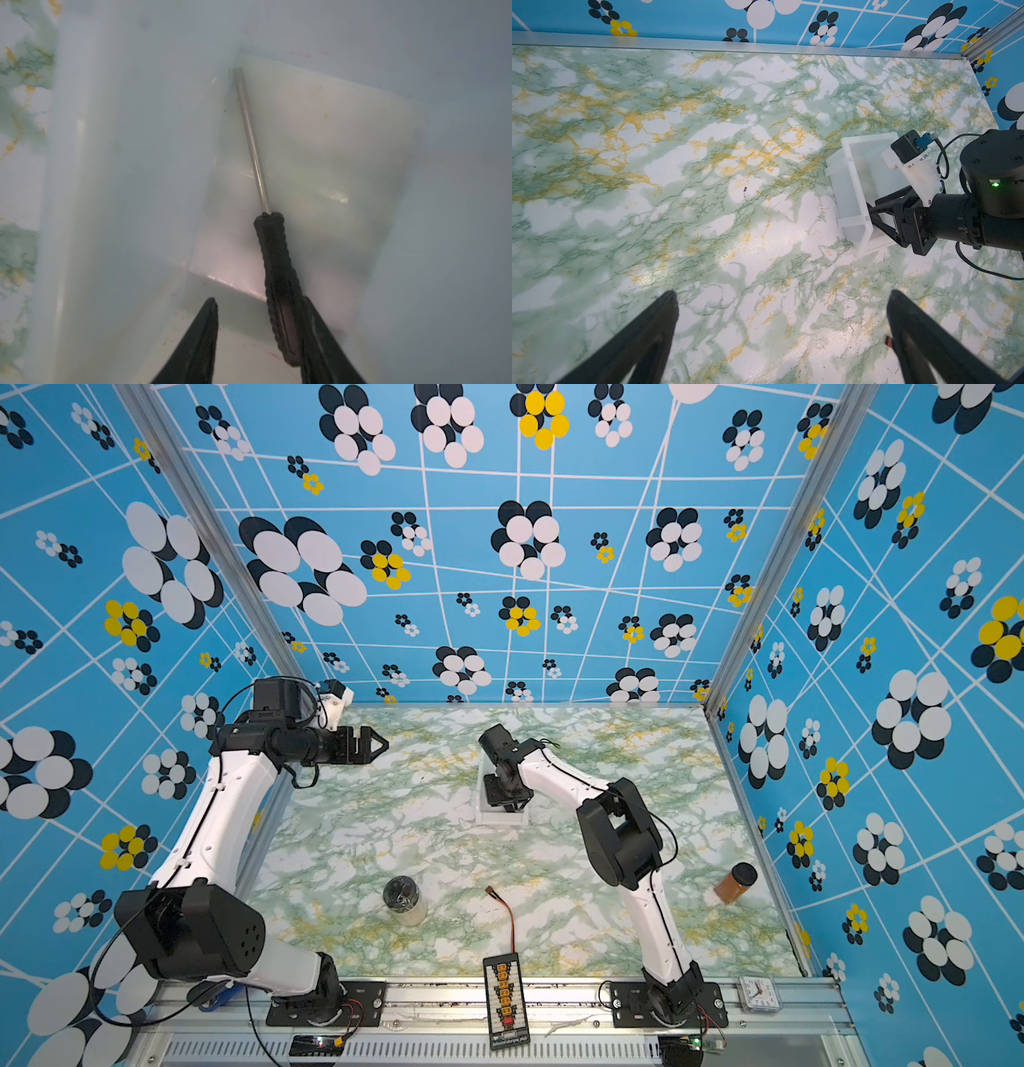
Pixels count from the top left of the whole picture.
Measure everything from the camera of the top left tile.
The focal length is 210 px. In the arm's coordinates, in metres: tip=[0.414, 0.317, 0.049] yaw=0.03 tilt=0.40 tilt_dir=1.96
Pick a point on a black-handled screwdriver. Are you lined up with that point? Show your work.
Black-handled screwdriver: pixel (276, 266)
Going straight down, the gripper lands at: (254, 273)
Error right in the picture ≈ 0.012 m
Error up in the picture ≈ 0.012 m
Picture right, in the arm's axes = (cos(yaw), sin(yaw)) = (cos(0.03), sin(0.03)) = (1.000, 0.030)
Picture up, in the arm's axes = (-sin(yaw), cos(yaw)) = (-0.030, 1.000)
Move = error right × picture right + error up × picture up = 0.012 × (1.000, 0.030) + 0.012 × (-0.030, 1.000) = (0.012, 0.012) m
New position = tip + move = (0.414, 0.317) + (0.012, 0.012) = (0.426, 0.329) m
Length of the move = √(0.012² + 0.012²) = 0.017 m
Lined up (within 0.02 m)? 0.017 < 0.02, so yes
